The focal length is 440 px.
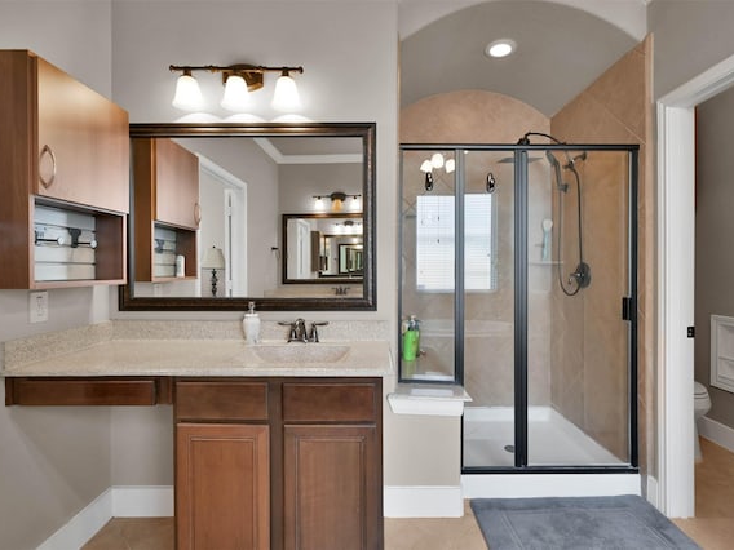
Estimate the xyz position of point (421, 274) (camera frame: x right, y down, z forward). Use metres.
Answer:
(0.30, 0.00, 2.38)

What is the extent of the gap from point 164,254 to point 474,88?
2.35 m

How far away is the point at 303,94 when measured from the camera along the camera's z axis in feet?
7.11

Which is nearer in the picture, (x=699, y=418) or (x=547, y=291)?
(x=547, y=291)

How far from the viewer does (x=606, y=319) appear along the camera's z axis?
2483mm

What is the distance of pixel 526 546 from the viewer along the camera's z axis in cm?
190

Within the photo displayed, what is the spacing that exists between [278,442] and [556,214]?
6.32ft

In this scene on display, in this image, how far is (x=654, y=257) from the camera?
2.17 metres

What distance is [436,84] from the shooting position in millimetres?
2992

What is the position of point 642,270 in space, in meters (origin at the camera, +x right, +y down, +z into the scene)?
(1.43, -0.02, 2.24)

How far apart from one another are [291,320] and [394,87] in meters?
1.27

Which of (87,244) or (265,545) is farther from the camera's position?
(87,244)

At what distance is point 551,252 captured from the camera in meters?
2.51

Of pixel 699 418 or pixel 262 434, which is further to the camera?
pixel 699 418

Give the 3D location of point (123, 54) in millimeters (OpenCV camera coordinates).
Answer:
(-1191, -1078, 2178)

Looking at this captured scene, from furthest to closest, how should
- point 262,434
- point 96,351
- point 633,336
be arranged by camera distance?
point 633,336 → point 96,351 → point 262,434

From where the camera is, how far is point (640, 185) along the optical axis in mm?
2248

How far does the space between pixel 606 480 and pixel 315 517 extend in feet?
5.32

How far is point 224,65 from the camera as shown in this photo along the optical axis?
2.17 metres

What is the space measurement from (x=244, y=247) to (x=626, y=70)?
2263 millimetres

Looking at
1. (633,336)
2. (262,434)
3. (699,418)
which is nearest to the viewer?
(262,434)

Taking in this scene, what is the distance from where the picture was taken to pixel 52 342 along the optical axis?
1.83 m

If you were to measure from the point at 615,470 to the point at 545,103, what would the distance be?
7.78 feet
